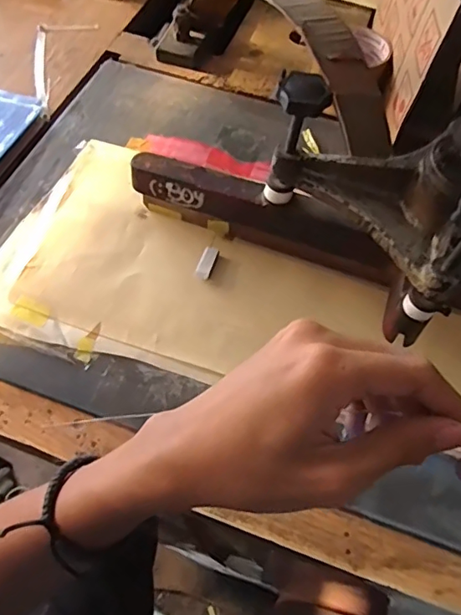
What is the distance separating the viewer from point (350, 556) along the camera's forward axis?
34.0cm

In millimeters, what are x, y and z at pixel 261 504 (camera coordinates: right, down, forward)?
(13, 84, 220)

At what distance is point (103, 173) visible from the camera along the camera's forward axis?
491mm

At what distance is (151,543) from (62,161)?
1.443 feet

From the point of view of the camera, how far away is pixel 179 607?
3.513 ft

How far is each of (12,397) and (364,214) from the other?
0.933ft

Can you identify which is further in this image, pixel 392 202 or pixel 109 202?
pixel 109 202

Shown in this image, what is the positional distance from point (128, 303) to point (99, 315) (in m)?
0.025

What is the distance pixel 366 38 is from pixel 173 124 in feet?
0.838

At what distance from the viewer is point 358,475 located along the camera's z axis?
8.26 inches

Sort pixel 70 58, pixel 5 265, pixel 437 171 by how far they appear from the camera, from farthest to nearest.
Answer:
pixel 70 58, pixel 5 265, pixel 437 171

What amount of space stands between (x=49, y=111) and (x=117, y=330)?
0.939 ft

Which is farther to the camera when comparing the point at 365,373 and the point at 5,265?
the point at 5,265

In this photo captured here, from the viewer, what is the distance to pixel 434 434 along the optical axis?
0.708 feet

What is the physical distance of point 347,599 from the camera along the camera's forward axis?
45.3 centimetres

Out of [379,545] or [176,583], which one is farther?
[176,583]

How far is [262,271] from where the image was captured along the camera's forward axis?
444 millimetres

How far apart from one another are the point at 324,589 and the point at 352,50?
0.472 m

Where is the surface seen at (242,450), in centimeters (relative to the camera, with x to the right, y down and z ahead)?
(0.4, 5.9, 21.3)

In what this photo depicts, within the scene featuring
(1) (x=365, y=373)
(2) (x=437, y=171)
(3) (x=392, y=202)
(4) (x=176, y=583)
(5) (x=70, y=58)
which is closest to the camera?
(1) (x=365, y=373)

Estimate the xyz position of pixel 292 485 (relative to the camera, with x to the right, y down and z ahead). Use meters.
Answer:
(0.025, 0.072, 0.212)

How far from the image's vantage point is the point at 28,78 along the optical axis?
0.576 metres

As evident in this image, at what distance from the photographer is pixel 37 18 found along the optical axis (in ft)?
2.072
